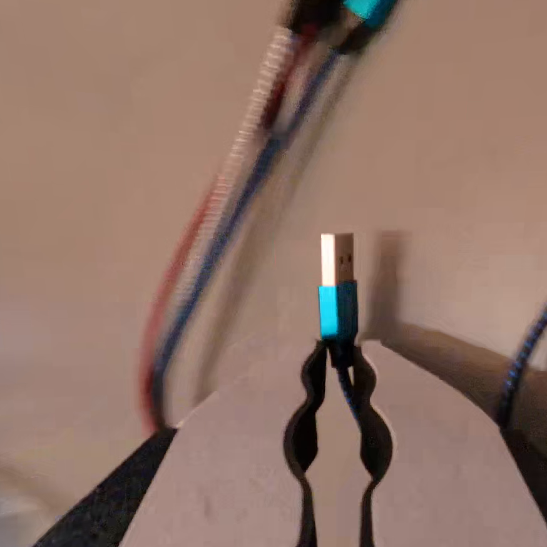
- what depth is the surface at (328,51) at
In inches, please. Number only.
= 6.2
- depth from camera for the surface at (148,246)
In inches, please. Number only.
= 8.9
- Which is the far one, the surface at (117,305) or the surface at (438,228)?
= surface at (117,305)
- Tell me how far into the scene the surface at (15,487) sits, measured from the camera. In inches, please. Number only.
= 13.2
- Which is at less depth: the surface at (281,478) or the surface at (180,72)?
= surface at (281,478)
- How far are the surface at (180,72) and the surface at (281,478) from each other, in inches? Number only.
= 6.7
